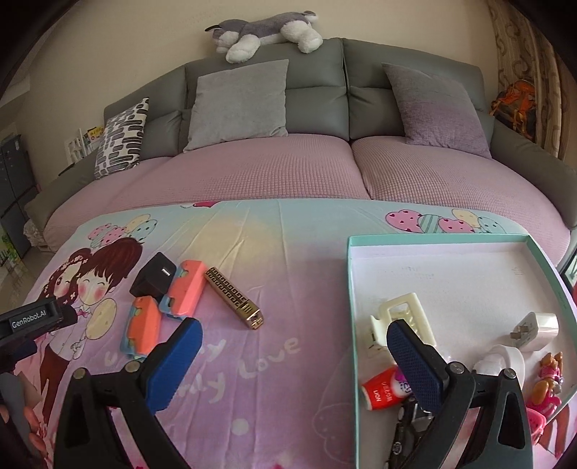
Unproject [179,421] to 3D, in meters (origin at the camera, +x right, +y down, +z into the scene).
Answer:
(-0.091, 0.135, 0.123)

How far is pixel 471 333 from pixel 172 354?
0.227m

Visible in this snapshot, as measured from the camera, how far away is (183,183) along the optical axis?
19.01 inches

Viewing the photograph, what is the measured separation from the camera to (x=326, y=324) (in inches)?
7.26

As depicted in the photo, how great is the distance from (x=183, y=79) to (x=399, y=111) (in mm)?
1060

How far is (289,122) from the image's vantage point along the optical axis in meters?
0.741

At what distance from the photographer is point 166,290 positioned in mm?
205

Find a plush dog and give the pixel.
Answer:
(267, 30)

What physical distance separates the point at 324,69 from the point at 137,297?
40.22 inches

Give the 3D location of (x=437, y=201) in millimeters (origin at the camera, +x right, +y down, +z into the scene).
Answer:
(289, -105, 363)

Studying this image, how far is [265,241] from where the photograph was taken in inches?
10.72

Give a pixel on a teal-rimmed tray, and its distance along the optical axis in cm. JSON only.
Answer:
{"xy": [432, 239], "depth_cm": 20.9}

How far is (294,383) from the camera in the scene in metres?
0.149

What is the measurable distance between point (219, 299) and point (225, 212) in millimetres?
166

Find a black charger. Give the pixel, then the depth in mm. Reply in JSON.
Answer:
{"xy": [153, 277], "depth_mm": 194}

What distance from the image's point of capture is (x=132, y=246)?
11.50 inches

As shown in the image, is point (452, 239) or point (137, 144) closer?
point (452, 239)

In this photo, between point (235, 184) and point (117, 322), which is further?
point (235, 184)

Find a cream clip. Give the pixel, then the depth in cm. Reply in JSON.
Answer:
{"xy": [403, 314], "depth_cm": 15.0}

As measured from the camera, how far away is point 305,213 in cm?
30.9

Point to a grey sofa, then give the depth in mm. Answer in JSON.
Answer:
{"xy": [317, 94], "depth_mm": 726}

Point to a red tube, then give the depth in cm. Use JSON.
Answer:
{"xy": [382, 389], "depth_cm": 11.8}

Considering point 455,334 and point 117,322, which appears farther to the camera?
point 117,322
